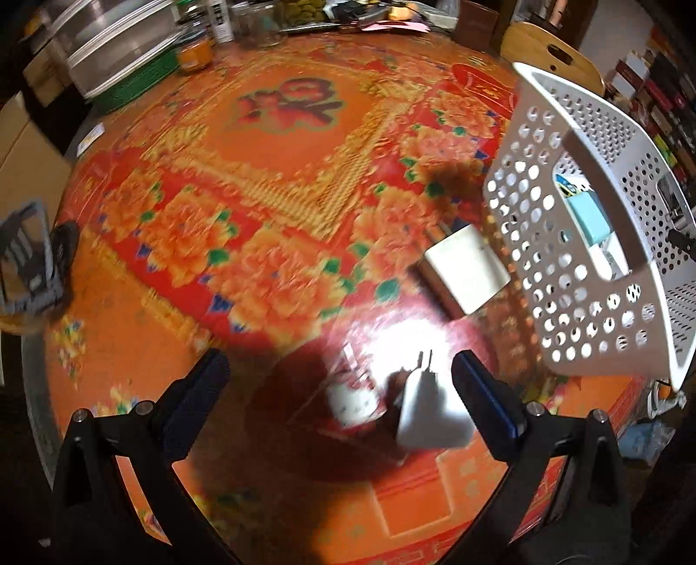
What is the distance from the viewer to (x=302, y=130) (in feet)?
0.79

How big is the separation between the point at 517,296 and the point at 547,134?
0.13m

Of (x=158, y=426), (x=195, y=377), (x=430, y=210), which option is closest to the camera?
(x=158, y=426)

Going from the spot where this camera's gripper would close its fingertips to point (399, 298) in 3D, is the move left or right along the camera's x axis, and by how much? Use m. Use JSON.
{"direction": "right", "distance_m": 0.041}

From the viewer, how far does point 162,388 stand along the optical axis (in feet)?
0.51

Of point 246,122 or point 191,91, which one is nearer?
point 246,122

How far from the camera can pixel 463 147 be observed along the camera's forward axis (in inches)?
9.31

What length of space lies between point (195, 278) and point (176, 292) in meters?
0.02

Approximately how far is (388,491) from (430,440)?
62mm

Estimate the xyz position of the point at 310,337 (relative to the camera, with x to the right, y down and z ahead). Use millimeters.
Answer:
(-20, 42, 173)

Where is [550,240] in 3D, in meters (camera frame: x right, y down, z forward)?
(0.129, -0.021, 0.128)

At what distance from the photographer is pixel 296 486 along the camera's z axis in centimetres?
13.6

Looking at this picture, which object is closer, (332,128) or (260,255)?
(260,255)

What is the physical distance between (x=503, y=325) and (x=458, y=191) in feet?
0.40

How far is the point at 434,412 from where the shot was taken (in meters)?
0.12

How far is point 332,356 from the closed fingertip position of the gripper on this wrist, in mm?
43

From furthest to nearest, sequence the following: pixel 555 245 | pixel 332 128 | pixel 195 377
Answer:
pixel 332 128
pixel 555 245
pixel 195 377

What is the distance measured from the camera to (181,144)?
0.790 ft

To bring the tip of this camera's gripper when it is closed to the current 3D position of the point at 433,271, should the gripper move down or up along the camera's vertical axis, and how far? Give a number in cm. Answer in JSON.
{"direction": "up", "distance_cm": 3.7}

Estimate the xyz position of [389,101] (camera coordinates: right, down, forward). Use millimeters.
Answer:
(56, -200, 261)

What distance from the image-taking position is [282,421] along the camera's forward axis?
153 mm

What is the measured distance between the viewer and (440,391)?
0.414 feet

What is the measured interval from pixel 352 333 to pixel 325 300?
0.03 meters

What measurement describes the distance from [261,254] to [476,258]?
0.501ft

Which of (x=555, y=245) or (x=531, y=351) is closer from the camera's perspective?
(x=555, y=245)

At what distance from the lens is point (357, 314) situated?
0.18m

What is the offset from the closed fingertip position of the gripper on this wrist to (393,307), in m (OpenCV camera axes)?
(0.036, -0.012, 0.050)
